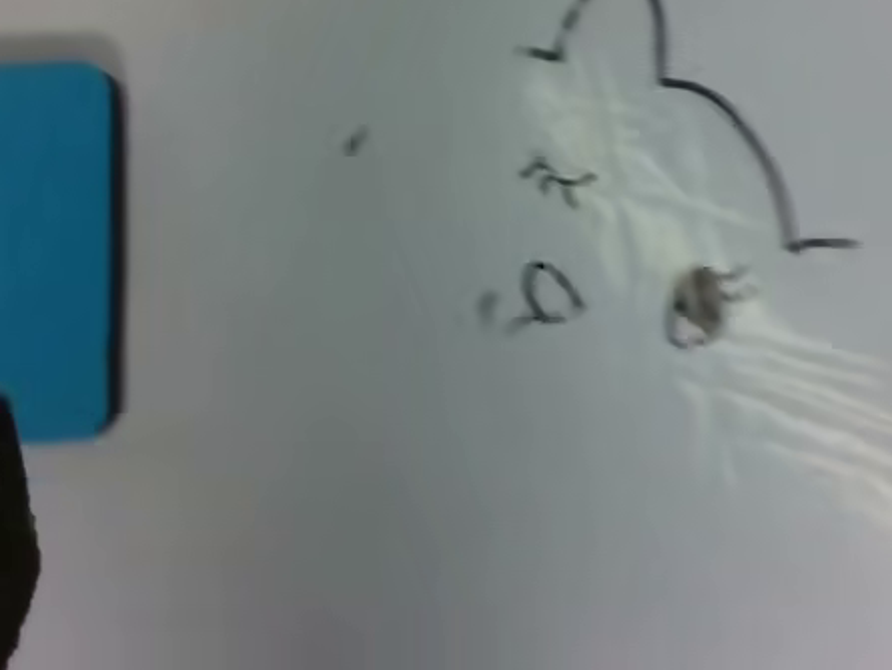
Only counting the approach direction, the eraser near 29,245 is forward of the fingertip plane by 213 mm.
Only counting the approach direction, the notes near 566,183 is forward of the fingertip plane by 221 mm.
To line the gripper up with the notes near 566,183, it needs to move 19 mm right.
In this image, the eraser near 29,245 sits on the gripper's left.
